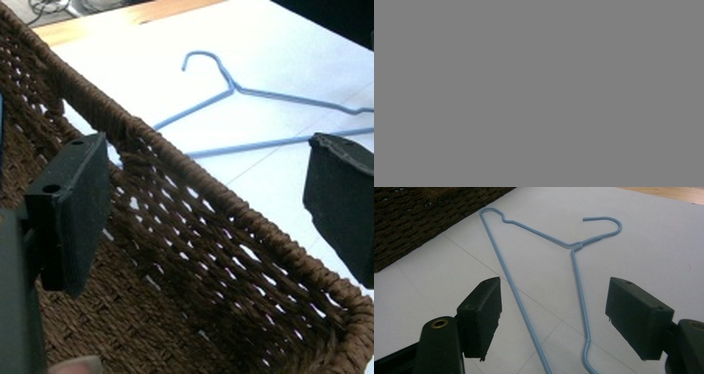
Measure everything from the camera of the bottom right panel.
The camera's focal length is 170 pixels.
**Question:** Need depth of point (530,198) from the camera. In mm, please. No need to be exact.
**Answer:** 359 millimeters.

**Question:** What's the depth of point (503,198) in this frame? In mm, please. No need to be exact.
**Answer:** 374 millimeters.

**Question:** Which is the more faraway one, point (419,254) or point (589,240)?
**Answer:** Point (419,254).

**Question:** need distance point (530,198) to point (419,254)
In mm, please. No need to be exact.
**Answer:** 240 millimeters.

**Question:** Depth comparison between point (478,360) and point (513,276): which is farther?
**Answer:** Point (513,276).

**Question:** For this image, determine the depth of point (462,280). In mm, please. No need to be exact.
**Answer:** 241 millimeters.

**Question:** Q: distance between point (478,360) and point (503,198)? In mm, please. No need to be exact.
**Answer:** 333 millimeters.

